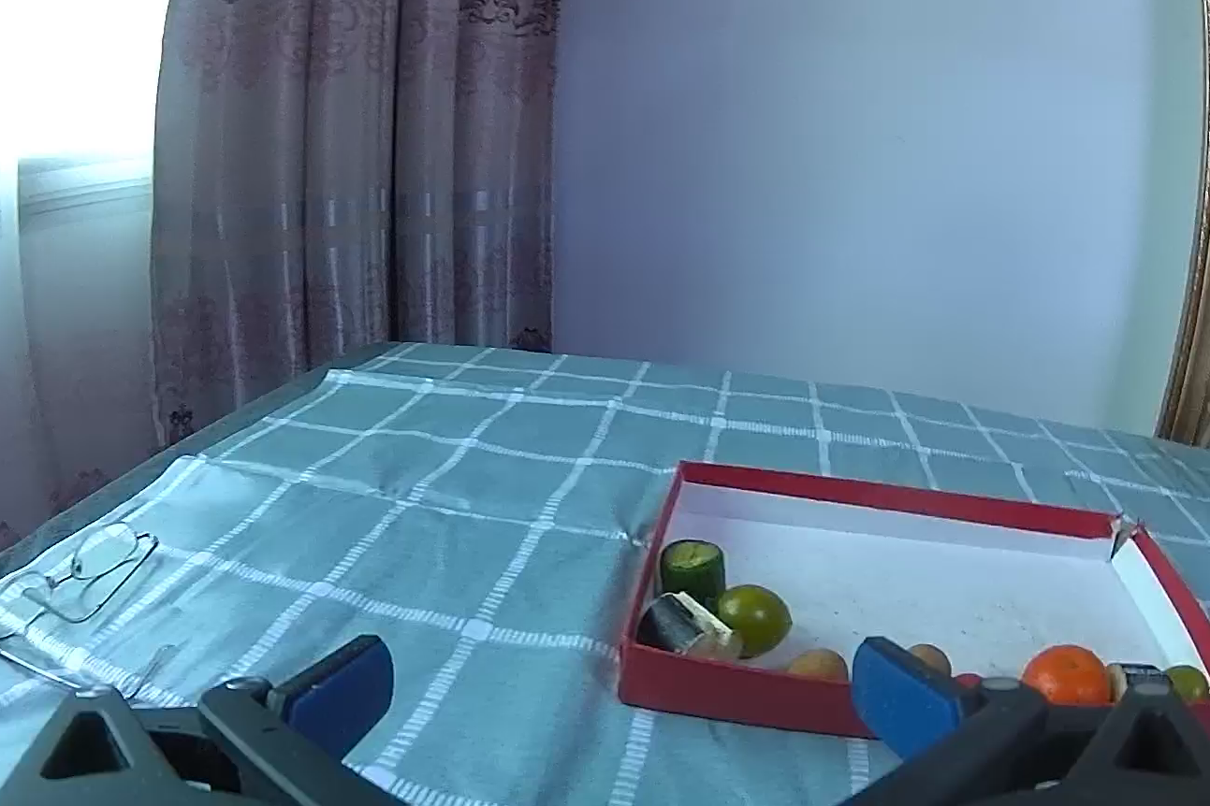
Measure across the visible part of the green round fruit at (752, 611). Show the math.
Actual span ~ 3.2 cm
Endpoints: (737, 586), (775, 646)
Apparent span = sqrt((775 - 737)**2 + (646 - 586)**2) = 71 px
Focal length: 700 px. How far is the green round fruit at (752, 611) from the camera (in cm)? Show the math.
Distance = focal length * actual span / apparent span = 700 * 3.2 / 71 = 31.5 cm
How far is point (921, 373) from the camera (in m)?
1.163
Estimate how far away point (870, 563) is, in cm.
39.2
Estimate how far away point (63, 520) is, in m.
0.367
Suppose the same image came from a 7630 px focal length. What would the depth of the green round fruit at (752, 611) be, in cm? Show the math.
Distance = focal length * actual span / apparent span = 7630 * 3.2 / 71 = 343.9 cm
